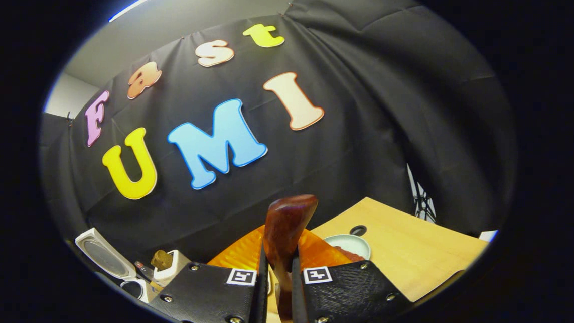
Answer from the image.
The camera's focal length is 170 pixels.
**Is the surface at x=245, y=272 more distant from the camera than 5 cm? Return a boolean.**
True

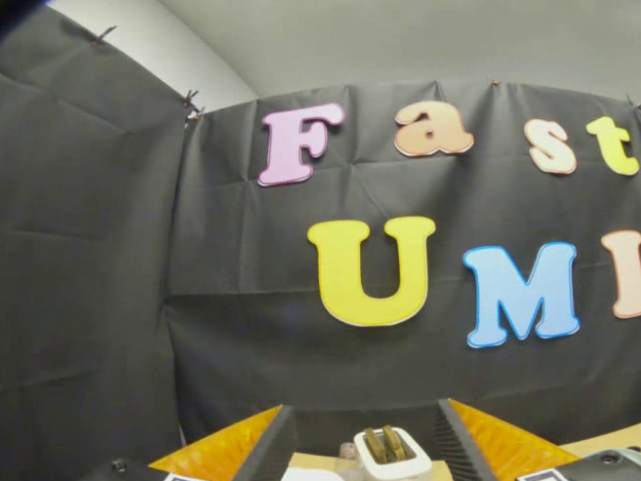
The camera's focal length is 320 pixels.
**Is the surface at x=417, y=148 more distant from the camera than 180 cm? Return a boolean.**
False

